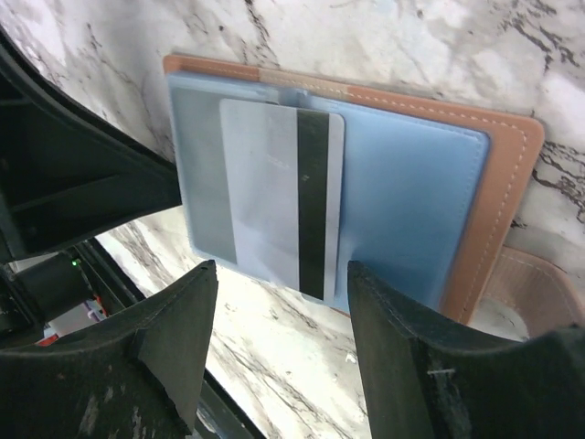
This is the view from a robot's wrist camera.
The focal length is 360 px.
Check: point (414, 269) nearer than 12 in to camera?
yes

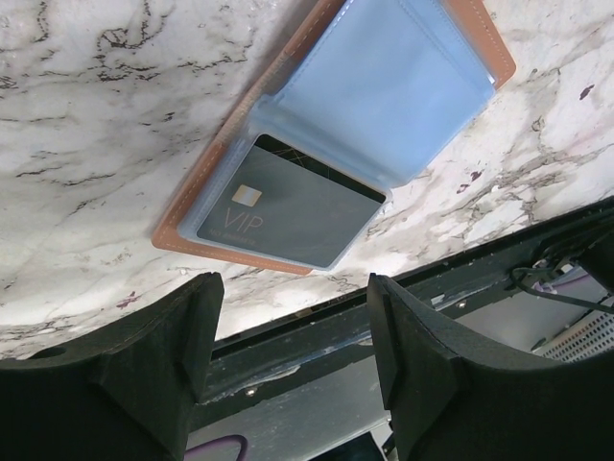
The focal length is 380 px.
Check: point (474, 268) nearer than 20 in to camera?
yes

